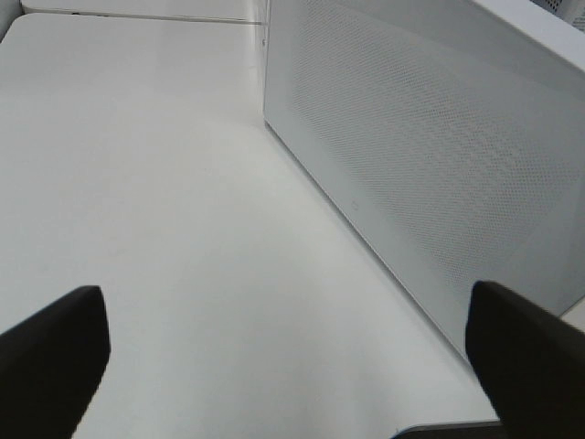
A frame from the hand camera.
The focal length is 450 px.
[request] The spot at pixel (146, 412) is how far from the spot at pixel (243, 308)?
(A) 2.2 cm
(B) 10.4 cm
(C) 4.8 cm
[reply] (B) 10.4 cm
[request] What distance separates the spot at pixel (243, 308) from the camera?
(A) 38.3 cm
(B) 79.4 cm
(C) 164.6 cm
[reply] (A) 38.3 cm
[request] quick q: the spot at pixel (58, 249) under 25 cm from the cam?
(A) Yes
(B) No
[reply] (B) No
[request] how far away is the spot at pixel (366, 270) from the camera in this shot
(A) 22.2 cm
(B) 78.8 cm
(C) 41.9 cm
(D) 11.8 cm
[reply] (C) 41.9 cm
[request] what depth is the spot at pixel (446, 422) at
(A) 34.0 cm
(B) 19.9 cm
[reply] (A) 34.0 cm
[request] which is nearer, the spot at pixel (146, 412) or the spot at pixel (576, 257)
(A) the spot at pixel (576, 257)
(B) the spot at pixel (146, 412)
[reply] (A) the spot at pixel (576, 257)
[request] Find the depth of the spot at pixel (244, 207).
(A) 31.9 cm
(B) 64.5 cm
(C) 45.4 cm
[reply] (C) 45.4 cm
